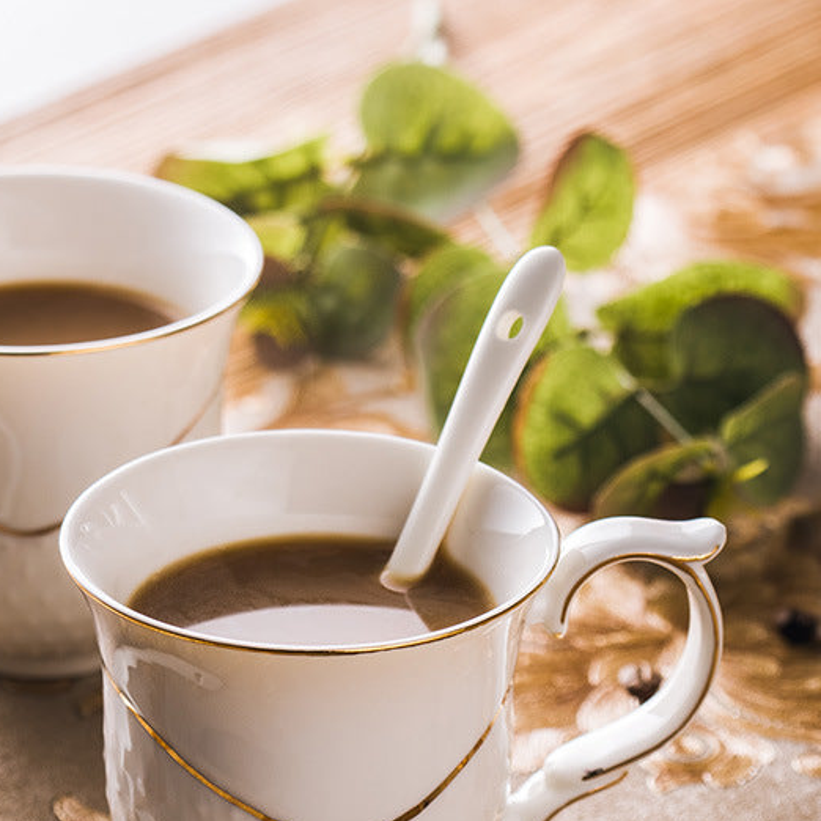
Operator: What's the z-distance of the white ceramic mug at (340, 732) from the camera?
A: 44.0 cm
B: 12.7 cm
C: 23.6 cm
D: 6.8 cm
Robot: A: 44.0 cm
